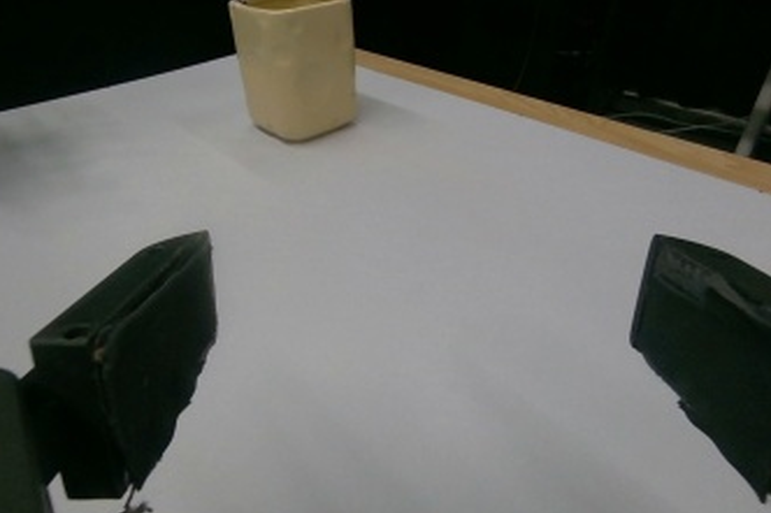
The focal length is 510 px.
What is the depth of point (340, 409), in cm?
22.2
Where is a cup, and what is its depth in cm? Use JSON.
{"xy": [289, 22], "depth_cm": 38.0}
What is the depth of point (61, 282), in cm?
30.0
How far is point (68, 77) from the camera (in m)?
0.676
